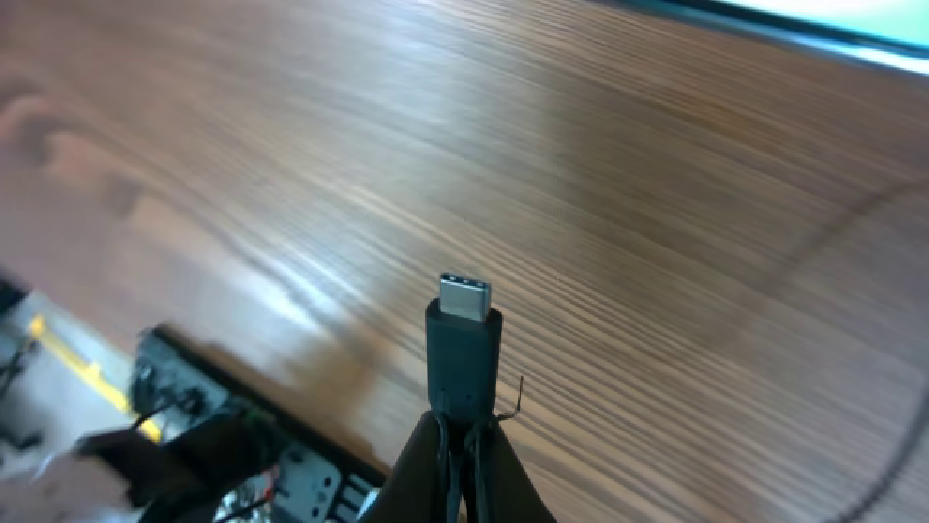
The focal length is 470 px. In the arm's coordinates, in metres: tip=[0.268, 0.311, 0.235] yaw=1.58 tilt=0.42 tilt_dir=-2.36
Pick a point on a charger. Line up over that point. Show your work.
Charger: at (465, 349)
Spot straight below the gripper: (566, 265)
Gap right in the image ≈ 0.006 m, ignoring height (the point only appears left of the landing spot because of the viewpoint)
Gap up in the image ≈ 0.023 m, ignoring height (the point only appears below the landing spot because of the viewpoint)
Image right, in the arm's axes = (cos(yaw), sin(yaw)) = (cos(1.58), sin(1.58)) = (-0.009, 1.000)
Image up, in the arm's axes = (-sin(yaw), cos(yaw)) = (-1.000, -0.009)
Move = gap right × image right + gap up × image up = 0.006 × (-0.009, 1.000) + 0.023 × (-1.000, -0.009) = (-0.023, 0.006) m
Goal = tip + move = (0.268, 0.311) + (-0.023, 0.006) = (0.245, 0.317) m
Distance to move = √((-0.023)² + 0.006²) = 0.024 m
Lined up already (within 0.02 m)? 0.024 ≥ 0.02, so no
